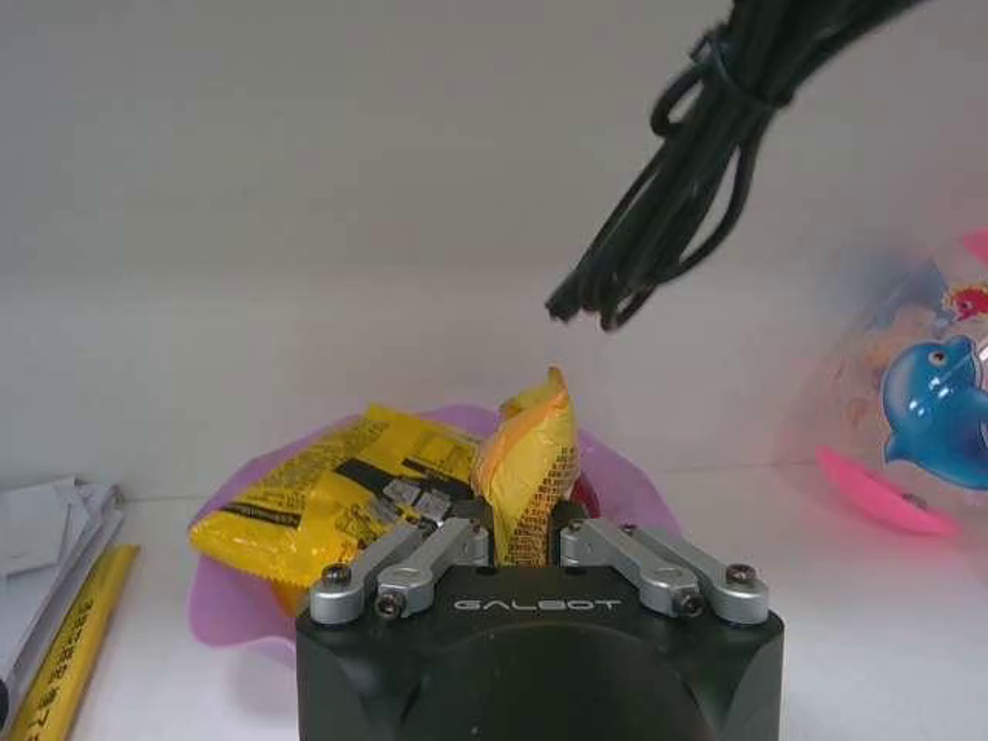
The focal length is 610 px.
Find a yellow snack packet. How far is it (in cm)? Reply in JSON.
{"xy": [392, 463], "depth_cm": 28.0}
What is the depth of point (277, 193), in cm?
33.0
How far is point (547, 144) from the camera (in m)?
0.338
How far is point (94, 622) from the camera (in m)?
0.279
